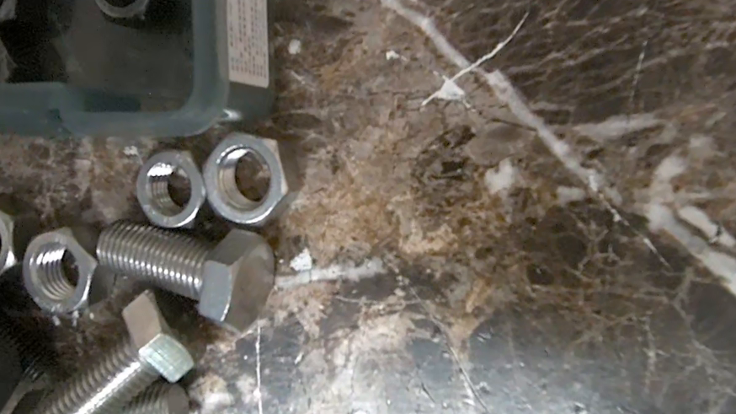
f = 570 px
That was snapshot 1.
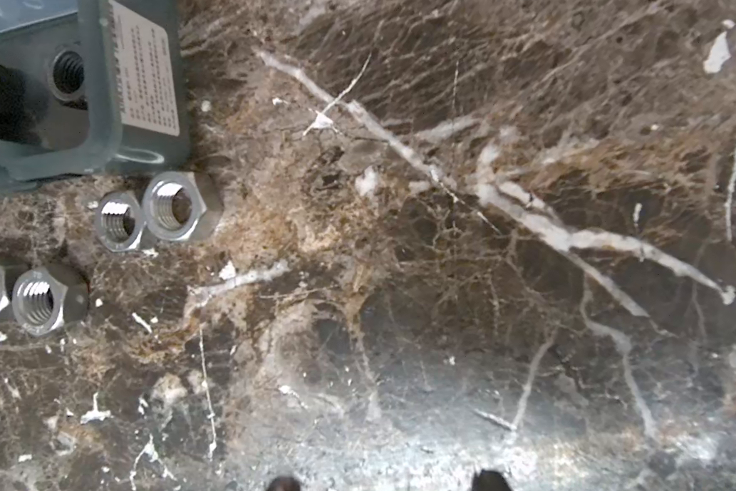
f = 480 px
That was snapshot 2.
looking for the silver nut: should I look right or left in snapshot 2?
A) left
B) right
A) left
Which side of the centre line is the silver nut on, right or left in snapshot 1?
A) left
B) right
A) left
